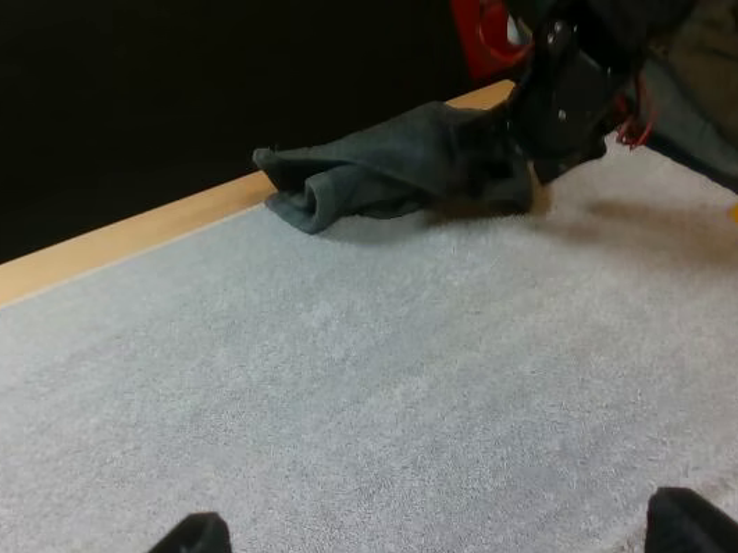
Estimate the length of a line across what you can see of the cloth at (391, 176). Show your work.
Physical size ≈ 7.8 cm
Endpoints: (386, 122), (396, 216)
Size in the image = √((396 - 386)² + (216 - 122)²) = 95 px
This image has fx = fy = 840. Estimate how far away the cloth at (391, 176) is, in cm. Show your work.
Distance from the camera = focal length × physical size / size in the image = 840 × 7.8 / 95 = 69.0 cm
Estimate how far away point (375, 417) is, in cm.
55.7
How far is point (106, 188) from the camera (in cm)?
75.0
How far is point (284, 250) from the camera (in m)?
0.687
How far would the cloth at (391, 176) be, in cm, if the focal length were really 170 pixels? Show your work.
Distance from the camera = focal length × physical size / size in the image = 170 × 7.8 / 95 = 14.0 cm
